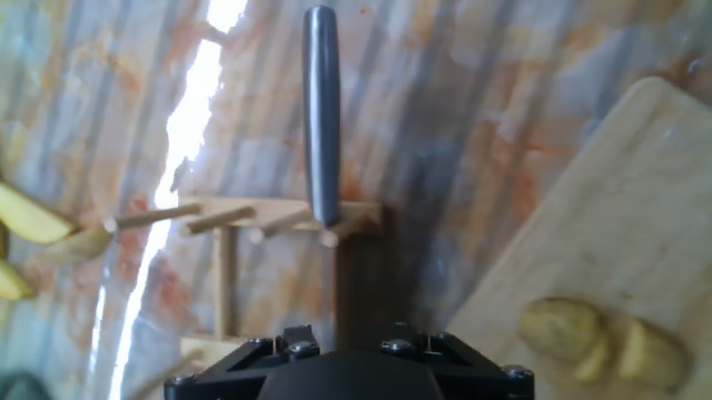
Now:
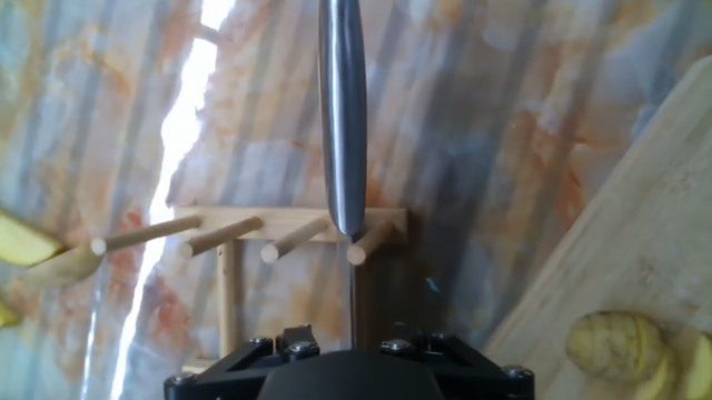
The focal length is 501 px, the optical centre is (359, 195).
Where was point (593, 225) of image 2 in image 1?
[541, 222]
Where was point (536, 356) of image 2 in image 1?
[490, 335]
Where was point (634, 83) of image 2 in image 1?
[583, 99]
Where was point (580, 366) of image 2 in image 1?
[526, 345]
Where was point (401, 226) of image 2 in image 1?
[376, 218]
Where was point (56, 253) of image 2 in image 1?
[70, 234]
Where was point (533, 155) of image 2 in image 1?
[493, 159]
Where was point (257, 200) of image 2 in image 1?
[250, 192]
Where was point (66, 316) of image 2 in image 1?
[77, 291]
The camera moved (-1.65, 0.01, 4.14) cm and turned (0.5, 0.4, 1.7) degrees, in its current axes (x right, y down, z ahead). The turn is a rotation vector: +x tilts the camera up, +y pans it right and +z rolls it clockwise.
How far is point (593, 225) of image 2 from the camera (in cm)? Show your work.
In image 1: (541, 222)
Lens distortion: small
Without the rotation = (541, 222) rotated by (-0.5, -0.4, -1.7) degrees = (538, 221)
Disparity in x = 538 - 593 = -55 px
Pixels from centre = 538 - 359 = 179 px
Depth = (focal length * move right - pixels from centre * move ahead) / disparity = (501 * (-1.65) - 179 * 4.14) / (-55) = (-826.65 - 741.06) / (-55) = -1567.71 / (-55) = 28.5 cm
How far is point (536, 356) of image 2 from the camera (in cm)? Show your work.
In image 1: (490, 335)
Lens distortion: small
Without the rotation = (490, 335) rotated by (-0.5, -0.4, -1.7) degrees = (491, 336)
Disparity in x = 491 - 536 = -45 px
Pixels from centre = 491 - 359 = 132 px
Depth = (focal length * move right - pixels from centre * move ahead) / disparity = (501 * (-1.65) - 132 * 4.14) / (-45) = (-826.65 - 546.48) / (-45) = -1373.13 / (-45) = 30.5 cm
